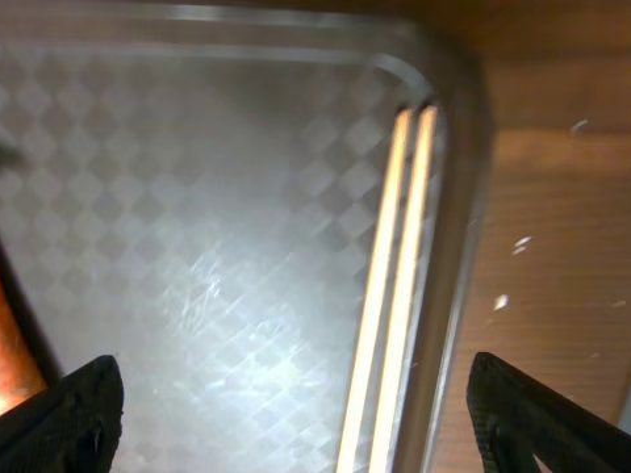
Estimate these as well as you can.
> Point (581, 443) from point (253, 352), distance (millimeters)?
I get 157 millimeters.
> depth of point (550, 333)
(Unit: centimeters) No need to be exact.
Maybe 21 centimeters.
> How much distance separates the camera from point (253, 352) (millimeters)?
That's 202 millimeters.
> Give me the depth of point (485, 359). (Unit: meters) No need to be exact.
Somewhere near 0.09 meters.
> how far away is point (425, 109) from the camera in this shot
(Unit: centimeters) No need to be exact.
17 centimeters, roughly.
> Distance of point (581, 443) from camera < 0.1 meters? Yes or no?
Yes
